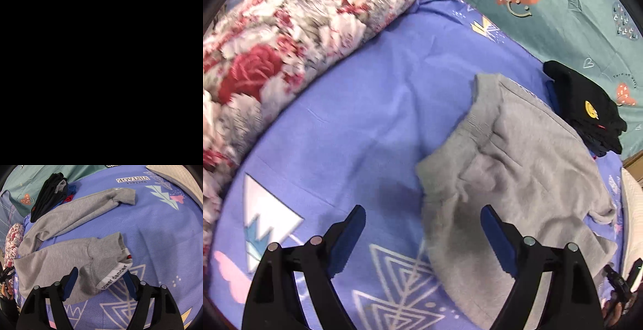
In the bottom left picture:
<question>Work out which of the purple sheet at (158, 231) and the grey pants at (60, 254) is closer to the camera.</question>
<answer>The purple sheet</answer>
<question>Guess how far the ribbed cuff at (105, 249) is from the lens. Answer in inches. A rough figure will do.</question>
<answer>5in</answer>
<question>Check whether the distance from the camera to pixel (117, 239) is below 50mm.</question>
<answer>No</answer>
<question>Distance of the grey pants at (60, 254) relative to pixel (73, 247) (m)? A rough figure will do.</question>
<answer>0.05m</answer>
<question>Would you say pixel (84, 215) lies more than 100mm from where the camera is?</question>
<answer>Yes</answer>
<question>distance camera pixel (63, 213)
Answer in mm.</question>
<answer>233mm</answer>
